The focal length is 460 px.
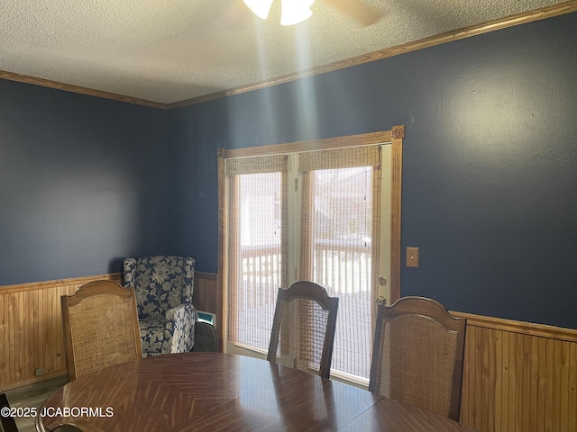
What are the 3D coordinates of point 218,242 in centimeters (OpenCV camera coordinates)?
(-66, 25, 429)

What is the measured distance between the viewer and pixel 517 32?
8.39 ft

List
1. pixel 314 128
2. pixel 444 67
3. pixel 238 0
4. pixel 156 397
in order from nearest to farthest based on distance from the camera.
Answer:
pixel 156 397 → pixel 238 0 → pixel 444 67 → pixel 314 128

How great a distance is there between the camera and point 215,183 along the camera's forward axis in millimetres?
4352

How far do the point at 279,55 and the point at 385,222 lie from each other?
4.46ft

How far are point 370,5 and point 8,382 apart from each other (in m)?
3.83

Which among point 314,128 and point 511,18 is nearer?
point 511,18

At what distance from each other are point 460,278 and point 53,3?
274cm

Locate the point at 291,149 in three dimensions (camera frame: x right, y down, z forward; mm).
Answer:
(25, -531, 3666)

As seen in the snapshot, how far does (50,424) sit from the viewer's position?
159 centimetres

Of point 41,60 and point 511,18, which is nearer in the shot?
point 511,18

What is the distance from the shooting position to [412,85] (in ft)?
9.79

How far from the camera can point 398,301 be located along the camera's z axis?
2111mm

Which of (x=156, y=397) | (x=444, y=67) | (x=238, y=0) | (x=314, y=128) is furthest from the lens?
(x=314, y=128)

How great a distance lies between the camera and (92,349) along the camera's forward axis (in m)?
2.36

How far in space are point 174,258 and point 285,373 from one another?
258cm

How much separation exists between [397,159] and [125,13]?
1.85m

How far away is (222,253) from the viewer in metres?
4.25

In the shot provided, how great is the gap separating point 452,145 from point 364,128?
649 mm

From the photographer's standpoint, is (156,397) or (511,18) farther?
(511,18)

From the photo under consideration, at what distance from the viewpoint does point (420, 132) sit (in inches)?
116

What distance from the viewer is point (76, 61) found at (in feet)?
11.0

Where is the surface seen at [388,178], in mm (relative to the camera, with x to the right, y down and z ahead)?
(673, -253, 3094)
